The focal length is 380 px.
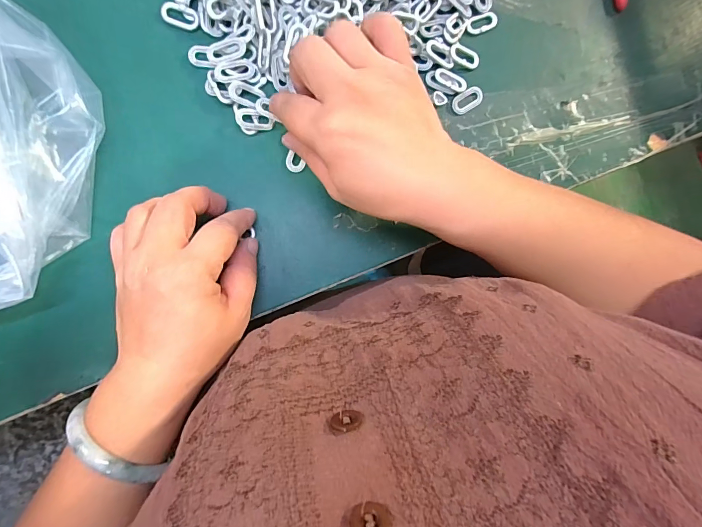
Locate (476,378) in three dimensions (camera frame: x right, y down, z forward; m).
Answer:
(0.048, 0.044, 0.146)

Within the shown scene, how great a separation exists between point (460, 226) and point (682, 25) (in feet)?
1.014

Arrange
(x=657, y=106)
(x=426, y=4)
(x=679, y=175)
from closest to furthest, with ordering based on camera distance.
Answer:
(x=426, y=4) < (x=657, y=106) < (x=679, y=175)

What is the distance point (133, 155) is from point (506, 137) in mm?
276

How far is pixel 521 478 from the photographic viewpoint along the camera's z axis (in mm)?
121

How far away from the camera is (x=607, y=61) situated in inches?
12.31

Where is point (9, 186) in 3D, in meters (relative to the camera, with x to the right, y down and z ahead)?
(-0.189, -0.043, 0.210)

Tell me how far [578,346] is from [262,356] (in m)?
0.145

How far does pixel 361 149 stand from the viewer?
0.200m

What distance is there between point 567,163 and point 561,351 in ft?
0.721

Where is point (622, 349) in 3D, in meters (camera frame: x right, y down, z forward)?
(0.108, 0.034, 0.150)

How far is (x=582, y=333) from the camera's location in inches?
6.11

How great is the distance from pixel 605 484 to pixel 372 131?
0.561 ft

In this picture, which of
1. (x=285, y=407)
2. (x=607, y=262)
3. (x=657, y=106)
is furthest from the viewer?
(x=657, y=106)

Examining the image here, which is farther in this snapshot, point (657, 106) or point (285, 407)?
point (657, 106)

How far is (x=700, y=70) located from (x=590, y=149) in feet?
0.417

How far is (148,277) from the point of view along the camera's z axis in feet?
0.663

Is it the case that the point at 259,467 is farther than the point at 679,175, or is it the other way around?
the point at 679,175

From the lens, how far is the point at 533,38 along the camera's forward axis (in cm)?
30.5

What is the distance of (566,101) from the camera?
1.009 feet

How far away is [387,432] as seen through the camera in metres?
0.144

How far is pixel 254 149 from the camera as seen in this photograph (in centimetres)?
27.3

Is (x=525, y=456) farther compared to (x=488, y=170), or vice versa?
(x=488, y=170)
